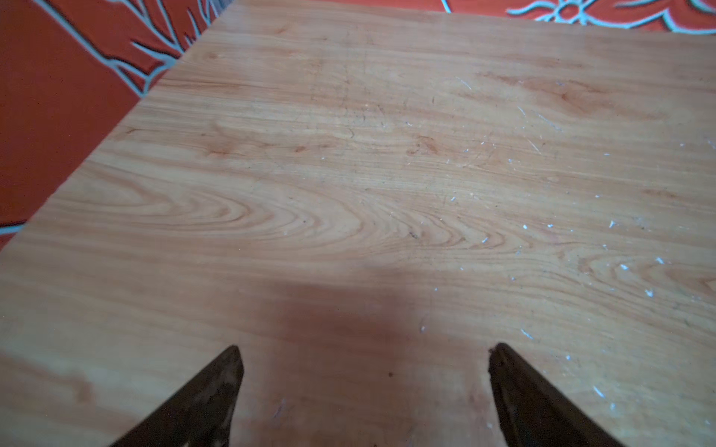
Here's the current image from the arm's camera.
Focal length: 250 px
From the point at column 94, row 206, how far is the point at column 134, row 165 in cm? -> 4.2 centimeters
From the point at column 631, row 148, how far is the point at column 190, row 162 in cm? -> 38.9 centimeters
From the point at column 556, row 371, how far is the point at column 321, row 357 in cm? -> 13.1 centimeters
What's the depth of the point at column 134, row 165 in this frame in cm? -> 21.6 centimeters
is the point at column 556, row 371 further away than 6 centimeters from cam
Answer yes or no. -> yes
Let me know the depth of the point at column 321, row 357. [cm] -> 14.3 centimeters
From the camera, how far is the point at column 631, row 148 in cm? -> 22.3 centimeters
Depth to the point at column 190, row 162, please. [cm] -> 21.7 centimeters
